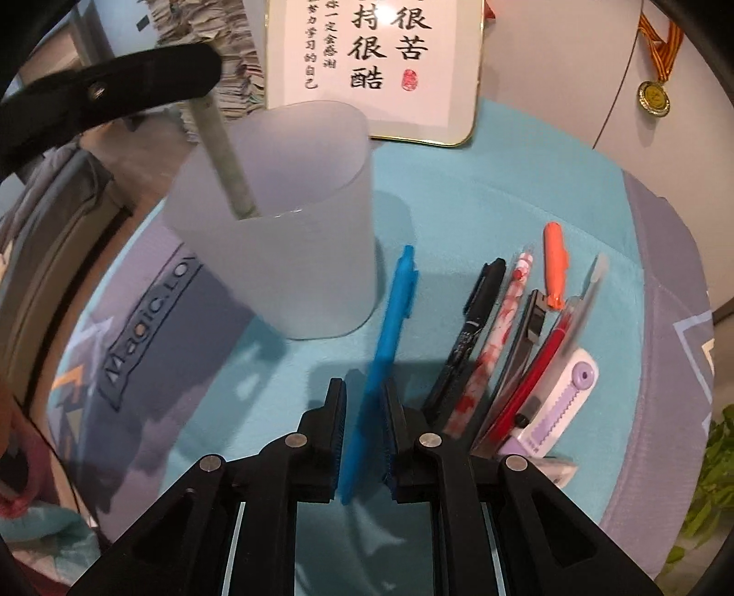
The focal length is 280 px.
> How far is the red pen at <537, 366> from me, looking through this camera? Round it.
0.12 m
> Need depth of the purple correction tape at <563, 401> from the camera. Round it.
0.11 m
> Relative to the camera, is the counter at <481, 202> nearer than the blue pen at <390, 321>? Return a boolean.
False
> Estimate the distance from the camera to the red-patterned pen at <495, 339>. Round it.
0.13 m
